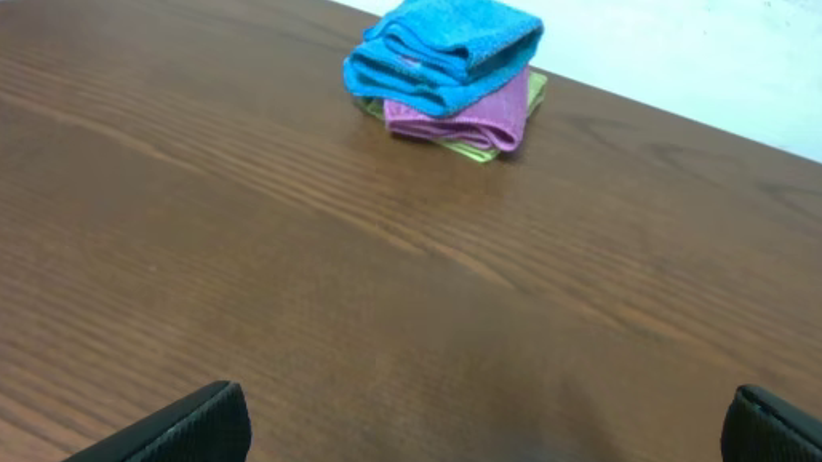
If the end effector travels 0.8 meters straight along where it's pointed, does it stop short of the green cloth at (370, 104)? no
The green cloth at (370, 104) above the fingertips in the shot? yes
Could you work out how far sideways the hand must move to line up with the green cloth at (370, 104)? left by 3.6 inches
